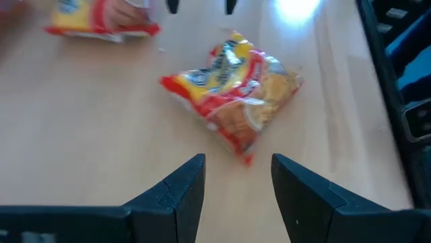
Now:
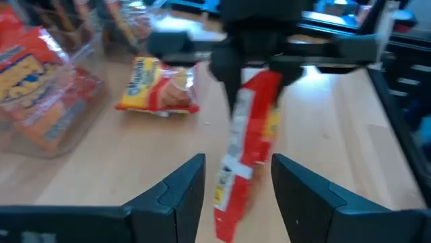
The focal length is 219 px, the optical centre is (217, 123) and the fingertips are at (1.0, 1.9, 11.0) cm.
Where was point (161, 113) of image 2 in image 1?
[111, 36]
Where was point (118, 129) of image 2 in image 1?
[51, 57]
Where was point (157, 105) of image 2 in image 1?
[105, 26]
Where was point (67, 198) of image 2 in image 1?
out of view
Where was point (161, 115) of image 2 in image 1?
[111, 39]
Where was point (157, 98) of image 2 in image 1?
[104, 16]
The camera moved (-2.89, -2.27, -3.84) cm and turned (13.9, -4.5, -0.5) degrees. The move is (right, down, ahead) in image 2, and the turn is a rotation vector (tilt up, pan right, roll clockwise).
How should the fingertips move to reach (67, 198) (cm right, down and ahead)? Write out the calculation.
In image 1: out of view, so can't triangulate
Estimated depth: about 24.7 cm
Right of the camera: about -17.2 cm
Down from the camera: about 8.5 cm
From the fingertips = (right, down, depth) - fingertips = (-17.2, 8.5, 24.7) - (1.0, 1.9, 11.0) = (-18.2, 6.6, 13.7) cm
Would the fingertips close on that exact spot? no
